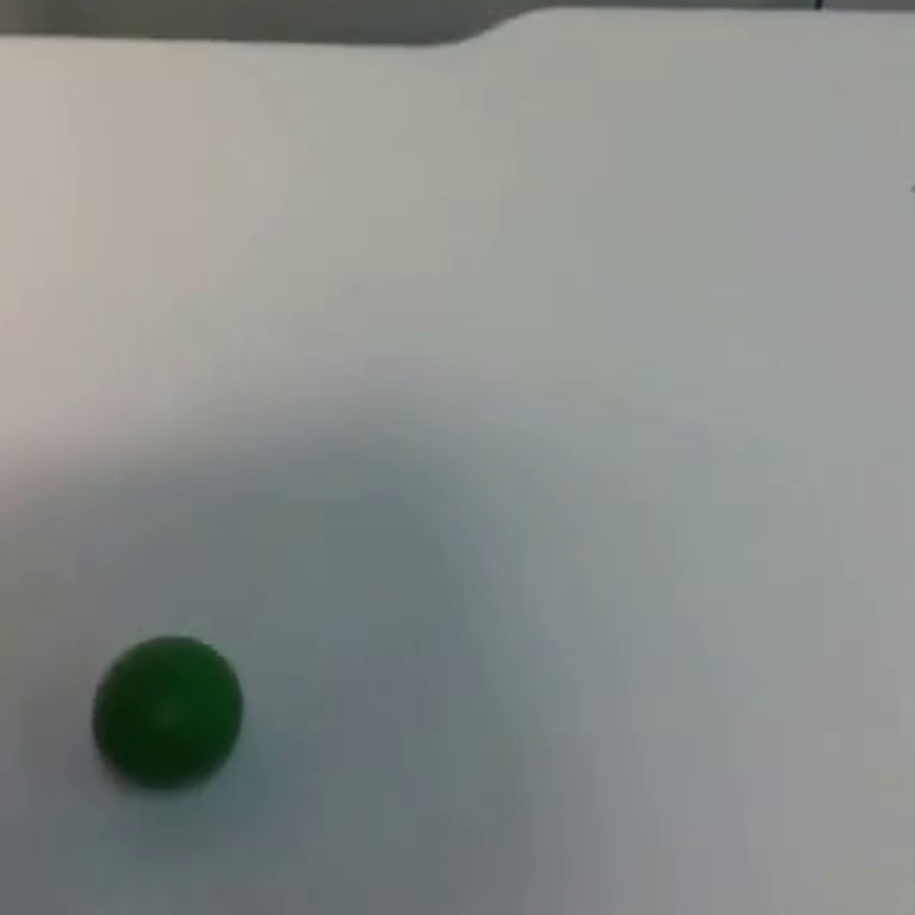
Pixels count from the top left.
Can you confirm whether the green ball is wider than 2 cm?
Yes
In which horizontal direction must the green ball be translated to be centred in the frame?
Right
